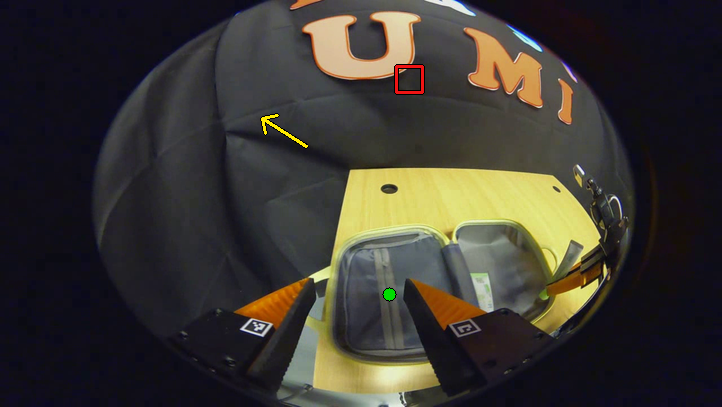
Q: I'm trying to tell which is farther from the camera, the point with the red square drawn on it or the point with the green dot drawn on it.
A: The point with the red square drawn on it
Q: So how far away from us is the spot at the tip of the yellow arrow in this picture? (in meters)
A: Approximately 0.483 meters
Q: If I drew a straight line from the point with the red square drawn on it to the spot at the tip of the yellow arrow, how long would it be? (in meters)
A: Approximately 0.505 meters
